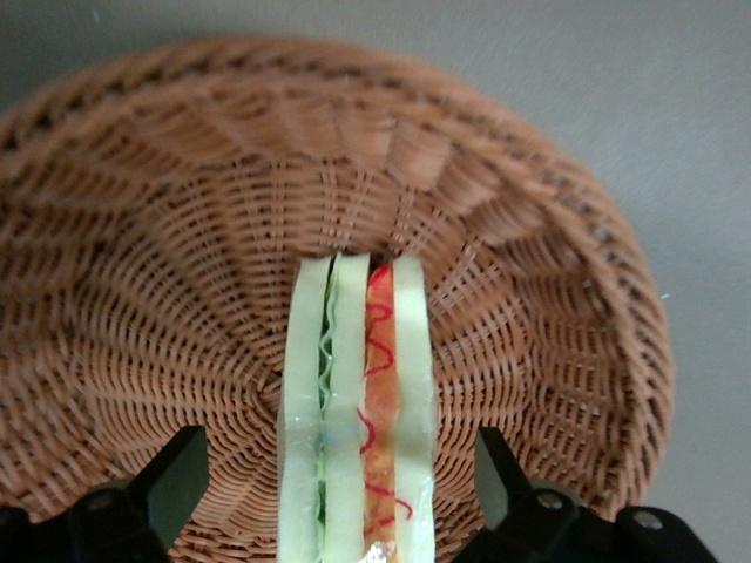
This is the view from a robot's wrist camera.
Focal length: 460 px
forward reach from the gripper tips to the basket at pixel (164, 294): 41mm
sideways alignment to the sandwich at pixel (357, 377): Right by 5mm
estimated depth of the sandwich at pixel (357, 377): 151mm
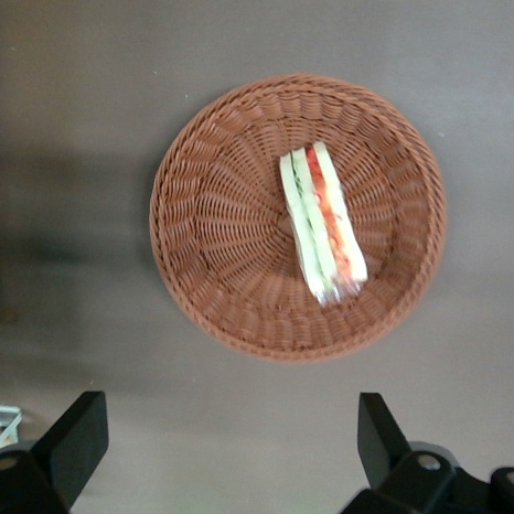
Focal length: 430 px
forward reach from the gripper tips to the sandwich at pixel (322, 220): 232mm
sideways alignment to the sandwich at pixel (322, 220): Right by 63mm
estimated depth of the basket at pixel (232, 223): 467mm
